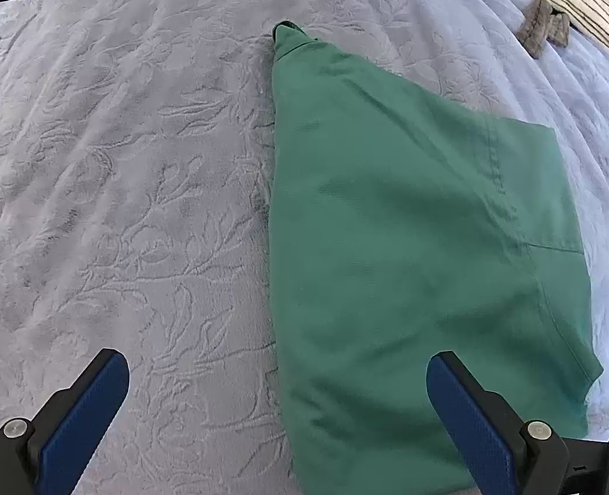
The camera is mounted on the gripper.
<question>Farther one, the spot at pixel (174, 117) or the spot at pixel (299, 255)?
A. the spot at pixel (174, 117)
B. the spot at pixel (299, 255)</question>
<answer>A</answer>
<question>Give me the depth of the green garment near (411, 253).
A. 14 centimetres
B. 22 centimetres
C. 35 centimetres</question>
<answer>B</answer>
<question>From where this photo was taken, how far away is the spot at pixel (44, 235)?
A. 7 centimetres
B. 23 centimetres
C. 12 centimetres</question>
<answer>B</answer>
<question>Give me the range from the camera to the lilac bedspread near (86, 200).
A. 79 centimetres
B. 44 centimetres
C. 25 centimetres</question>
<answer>C</answer>
